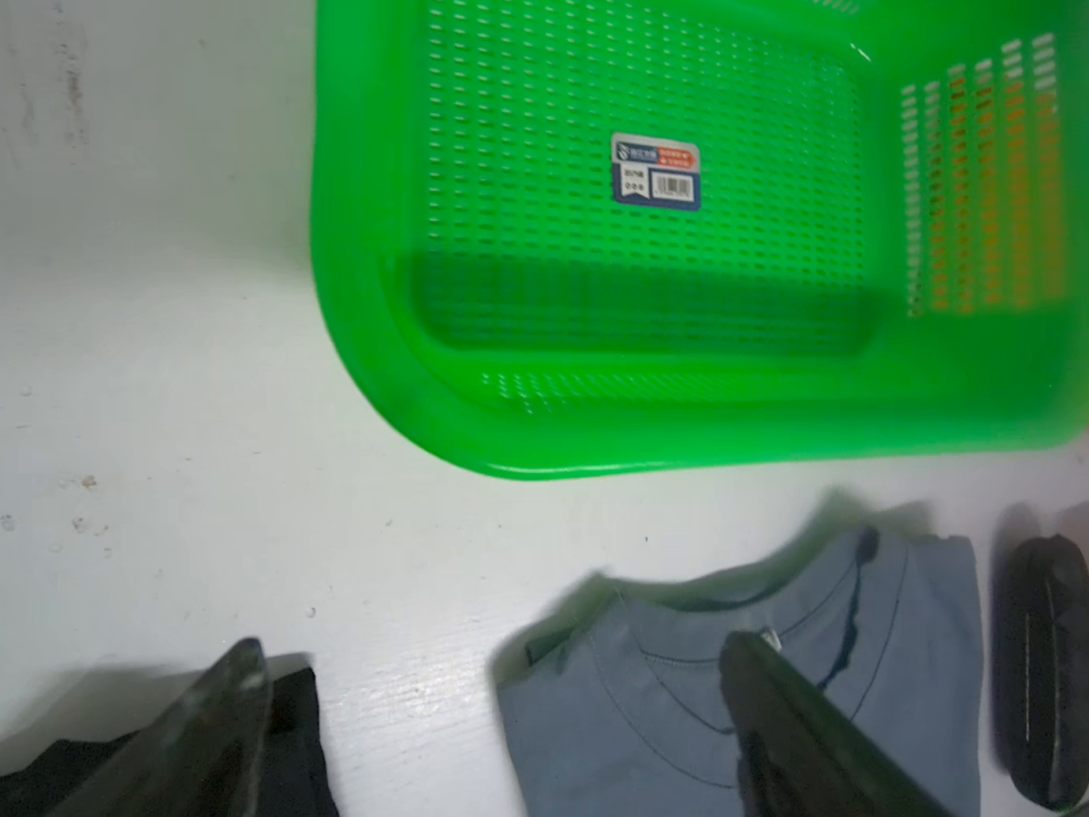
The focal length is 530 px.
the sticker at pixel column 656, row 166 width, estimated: 3.5 centimeters.
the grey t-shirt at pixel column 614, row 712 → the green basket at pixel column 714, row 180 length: 26.5 centimeters.
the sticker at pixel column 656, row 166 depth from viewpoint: 28.8 centimeters.
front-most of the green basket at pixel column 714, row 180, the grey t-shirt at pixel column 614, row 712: The grey t-shirt.
